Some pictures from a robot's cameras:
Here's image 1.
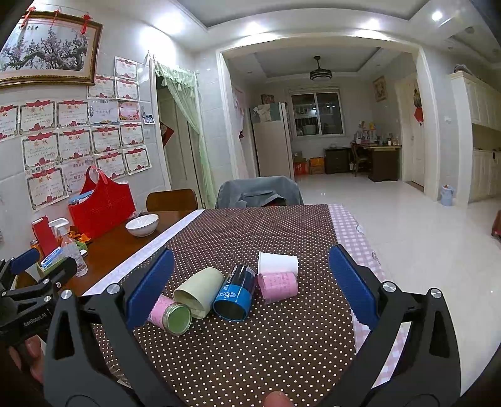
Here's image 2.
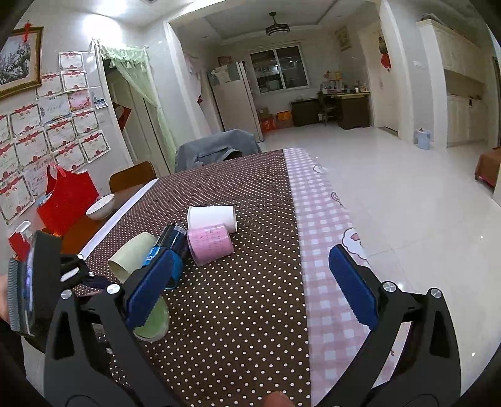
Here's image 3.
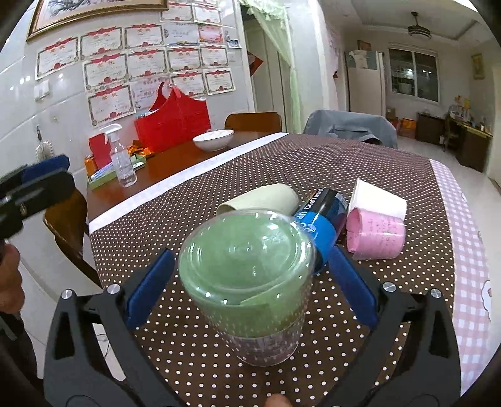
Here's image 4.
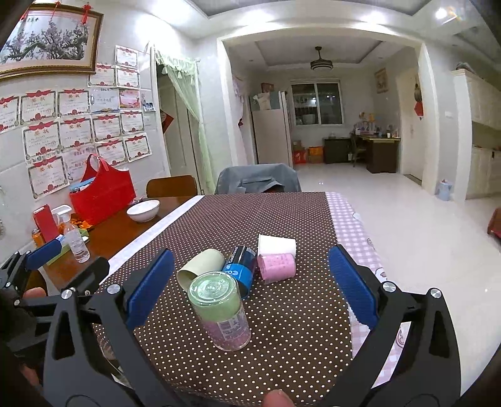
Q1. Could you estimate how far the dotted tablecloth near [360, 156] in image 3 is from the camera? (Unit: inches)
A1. Close to 19.8 inches.

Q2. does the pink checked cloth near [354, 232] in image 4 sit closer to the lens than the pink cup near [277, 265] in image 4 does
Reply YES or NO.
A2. NO.

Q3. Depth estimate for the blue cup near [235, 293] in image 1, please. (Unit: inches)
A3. Estimated at 12.3 inches.

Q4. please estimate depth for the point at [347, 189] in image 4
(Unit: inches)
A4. Close to 107.1 inches.

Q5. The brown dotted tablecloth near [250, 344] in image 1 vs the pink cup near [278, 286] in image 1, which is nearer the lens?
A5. The brown dotted tablecloth.

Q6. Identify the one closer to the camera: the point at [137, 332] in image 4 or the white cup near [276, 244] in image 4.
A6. It looks like the point at [137, 332] in image 4 is nearer.

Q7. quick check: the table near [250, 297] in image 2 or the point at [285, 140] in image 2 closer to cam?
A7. The table near [250, 297] in image 2 is nearer.

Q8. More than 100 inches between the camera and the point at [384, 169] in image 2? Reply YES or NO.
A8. NO.

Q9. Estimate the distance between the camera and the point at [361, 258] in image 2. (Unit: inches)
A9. Its depth is about 9.3 inches.

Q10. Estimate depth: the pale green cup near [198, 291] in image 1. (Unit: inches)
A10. 12.3 inches.

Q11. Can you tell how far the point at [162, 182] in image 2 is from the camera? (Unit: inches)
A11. Somewhere near 31.2 inches.

